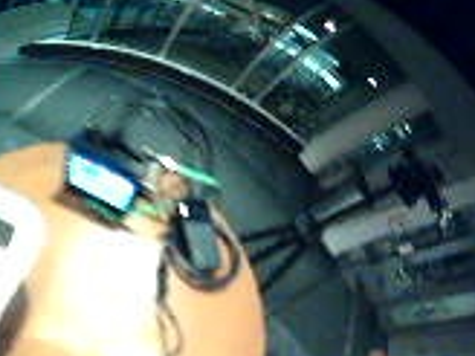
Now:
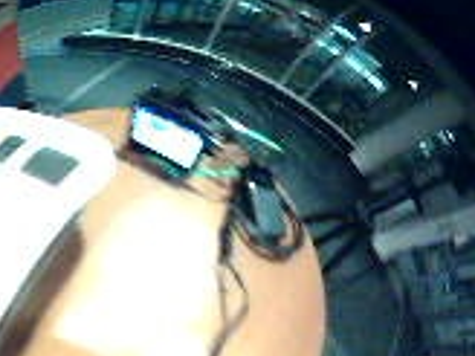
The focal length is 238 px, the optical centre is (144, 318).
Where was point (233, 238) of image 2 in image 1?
[168, 276]
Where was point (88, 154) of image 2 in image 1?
[21, 222]
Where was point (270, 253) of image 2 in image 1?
[206, 284]
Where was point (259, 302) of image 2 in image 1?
[195, 333]
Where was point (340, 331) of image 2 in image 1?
[295, 327]
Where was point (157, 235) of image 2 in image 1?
[96, 280]
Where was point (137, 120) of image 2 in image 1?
[72, 164]
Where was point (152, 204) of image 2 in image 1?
[90, 248]
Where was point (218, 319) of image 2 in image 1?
[158, 353]
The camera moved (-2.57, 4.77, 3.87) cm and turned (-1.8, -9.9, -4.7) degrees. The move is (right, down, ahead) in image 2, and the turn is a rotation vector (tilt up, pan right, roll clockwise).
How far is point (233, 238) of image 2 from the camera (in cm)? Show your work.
In image 1: (168, 276)
Lens distortion: too large to triangulate
Depth ~ 35.9 cm
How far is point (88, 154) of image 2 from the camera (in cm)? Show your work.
In image 1: (21, 222)
Lens distortion: too large to triangulate
Depth ~ 20.4 cm
